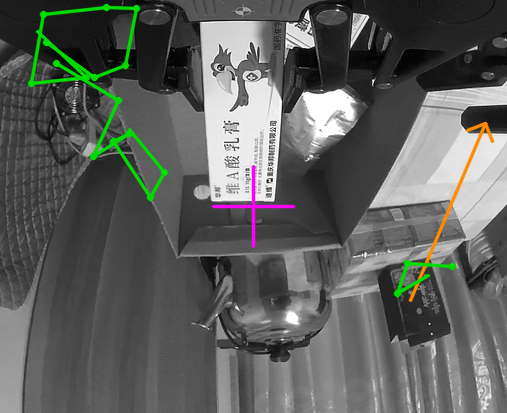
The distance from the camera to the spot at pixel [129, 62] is 81 mm.
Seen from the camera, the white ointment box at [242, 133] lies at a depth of 134 mm.
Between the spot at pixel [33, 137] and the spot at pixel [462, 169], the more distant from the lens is the spot at pixel [33, 137].
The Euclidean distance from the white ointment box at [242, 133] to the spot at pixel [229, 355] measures 911 mm.
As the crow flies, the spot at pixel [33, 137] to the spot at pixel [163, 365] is 581 mm.
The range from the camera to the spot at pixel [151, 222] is 765 mm.
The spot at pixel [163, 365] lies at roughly 566 mm from the camera.
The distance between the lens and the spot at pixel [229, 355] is 886 mm.
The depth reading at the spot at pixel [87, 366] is 547 mm.
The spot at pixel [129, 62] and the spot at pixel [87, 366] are 711 mm apart.
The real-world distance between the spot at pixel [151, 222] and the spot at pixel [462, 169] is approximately 728 mm.
